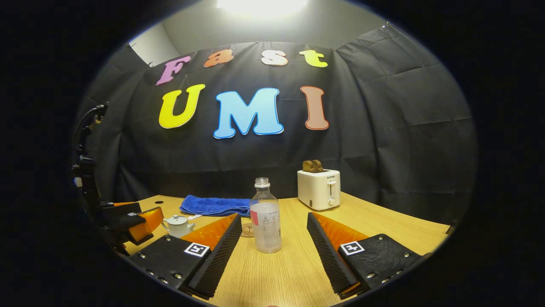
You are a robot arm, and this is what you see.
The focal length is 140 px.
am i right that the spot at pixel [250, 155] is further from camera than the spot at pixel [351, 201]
Yes
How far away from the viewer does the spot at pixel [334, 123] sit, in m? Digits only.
0.688
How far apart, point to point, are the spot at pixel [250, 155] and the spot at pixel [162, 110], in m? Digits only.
0.660
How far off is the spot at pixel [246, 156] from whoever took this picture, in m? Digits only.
0.624
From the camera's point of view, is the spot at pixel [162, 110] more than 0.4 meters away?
Yes
